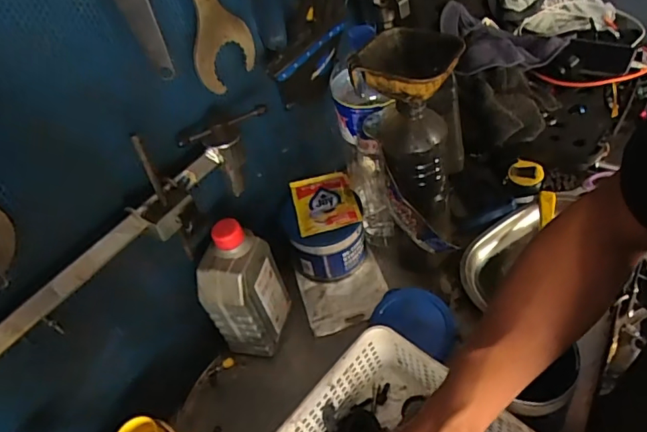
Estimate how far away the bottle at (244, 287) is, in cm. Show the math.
Endpoints: (216, 222), (271, 357)
Real size ≈ 16.6 cm
Size in pixels = sqrt((271 - 216)^2 + (357 - 222)^2) = 146 px
Focal length ≈ 490 px
Depth = focal length * real size / size in pixels = 490 * 16.6 / 146 = 55.7 cm
